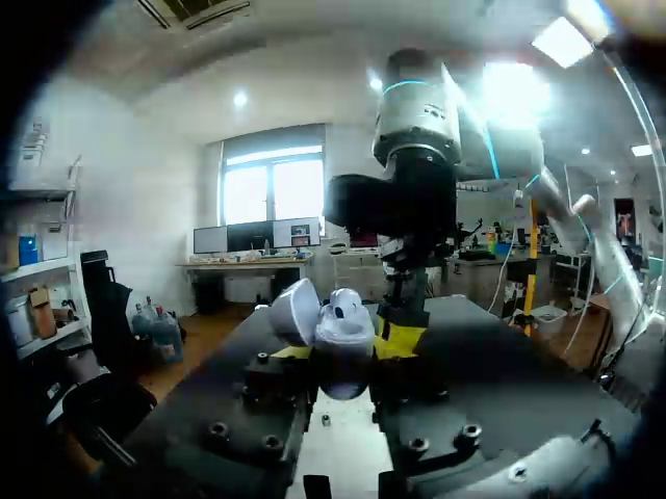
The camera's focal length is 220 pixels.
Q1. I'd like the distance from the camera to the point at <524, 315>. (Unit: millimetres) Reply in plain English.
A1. The camera sees the point at <524, 315> at a depth of 712 millimetres.

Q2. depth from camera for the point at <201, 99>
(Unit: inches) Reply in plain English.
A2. The camera is separated from the point at <201, 99> by 62.5 inches.

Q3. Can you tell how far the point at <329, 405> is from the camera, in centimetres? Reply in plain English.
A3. The estimated depth of the point at <329, 405> from the camera is 23.9 centimetres.

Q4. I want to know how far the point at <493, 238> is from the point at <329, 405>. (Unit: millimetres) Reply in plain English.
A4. The Euclidean distance from the point at <493, 238> to the point at <329, 405> measures 1764 millimetres.

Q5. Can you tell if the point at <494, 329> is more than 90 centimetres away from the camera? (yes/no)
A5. No.

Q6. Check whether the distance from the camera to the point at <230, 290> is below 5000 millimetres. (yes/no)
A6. Yes.

